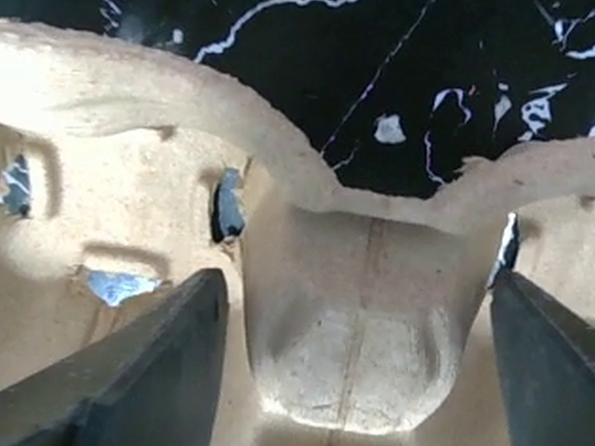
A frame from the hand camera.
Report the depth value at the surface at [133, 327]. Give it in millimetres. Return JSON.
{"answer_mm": 115}
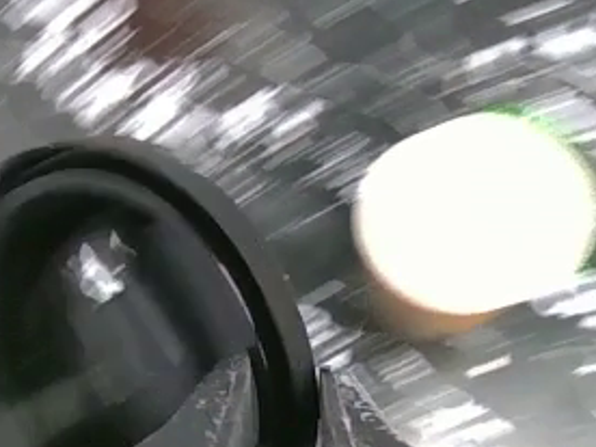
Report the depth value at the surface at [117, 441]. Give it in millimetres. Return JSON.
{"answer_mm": 169}
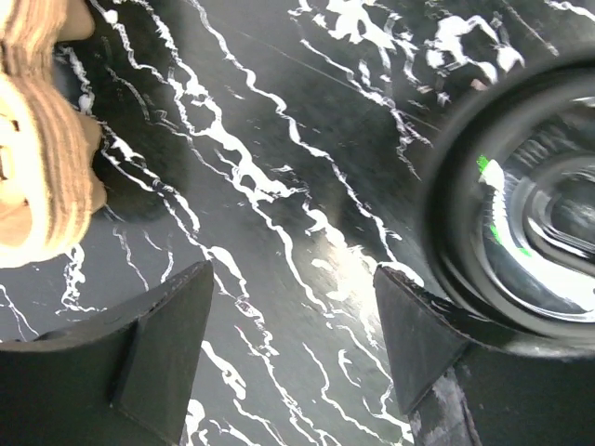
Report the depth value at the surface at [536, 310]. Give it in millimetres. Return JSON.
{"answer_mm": 201}
